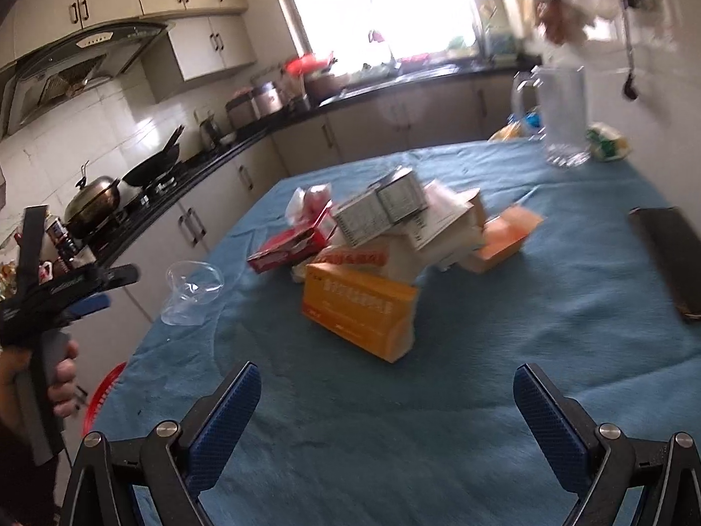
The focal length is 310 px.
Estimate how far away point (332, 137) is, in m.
1.47
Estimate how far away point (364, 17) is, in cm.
145.6
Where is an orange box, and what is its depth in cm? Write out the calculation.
Position in the image: (371, 310)
Endpoints: (349, 340), (368, 274)
Size in the image = √((368 − 349)² + (340 − 274)²) = 69 px
Real size ≈ 5.3 cm
Distance from the camera = focal length × real size / size in the image = 310 × 5.3 / 69 = 23.8 cm
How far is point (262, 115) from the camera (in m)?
1.44
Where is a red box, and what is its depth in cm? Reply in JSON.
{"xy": [295, 244], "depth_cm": 30.9}
